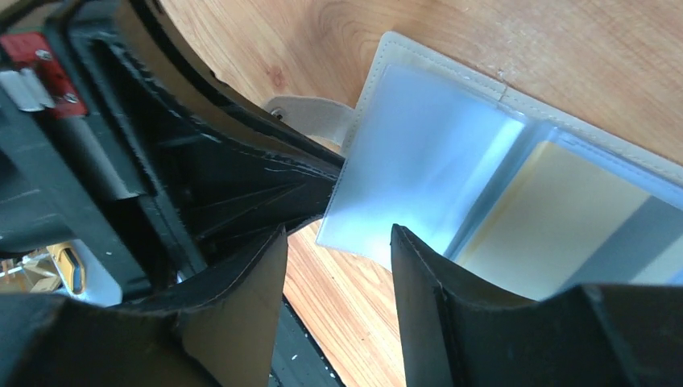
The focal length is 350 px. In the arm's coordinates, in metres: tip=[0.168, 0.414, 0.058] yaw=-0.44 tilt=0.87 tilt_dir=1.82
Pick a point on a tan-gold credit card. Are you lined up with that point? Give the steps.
Tan-gold credit card: pixel (548, 226)
Where the gripper would land if it went straight down: (378, 208)
Error right in the image ≈ 0.079 m
Error up in the image ≈ 0.008 m (measured parallel to the ground, though from here the point appears below the landing spot)
Image right, in the arm's axes = (cos(yaw), sin(yaw)) = (cos(-0.44), sin(-0.44)) = (0.905, -0.426)
Image up, in the arm's axes = (-sin(yaw), cos(yaw)) = (0.426, 0.905)
Move = error right × image right + error up × image up = 0.079 × (0.905, -0.426) + 0.008 × (0.426, 0.905) = (0.075, -0.026) m
New position = tip + move = (0.168, 0.414) + (0.075, -0.026) = (0.243, 0.388) m
Distance to move = √(0.075² + (-0.026)²) = 0.079 m
Lined up (within 0.02 m)? 0.079 ≥ 0.02, so no
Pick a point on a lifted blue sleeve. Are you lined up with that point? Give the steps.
Lifted blue sleeve: pixel (420, 161)
Where the gripper would land if it went straight down: (378, 208)
Error right in the image ≈ 0.030 m
Error up in the image ≈ 0.030 m
Image right, in the arm's axes = (cos(yaw), sin(yaw)) = (cos(-0.44), sin(-0.44)) = (0.905, -0.426)
Image up, in the arm's axes = (-sin(yaw), cos(yaw)) = (0.426, 0.905)
Move = error right × image right + error up × image up = 0.030 × (0.905, -0.426) + 0.030 × (0.426, 0.905) = (0.040, 0.014) m
New position = tip + move = (0.168, 0.414) + (0.040, 0.014) = (0.208, 0.428) m
Distance to move = √(0.040² + 0.014²) = 0.042 m
Lined up (within 0.02 m)? 0.042 ≥ 0.02, so no
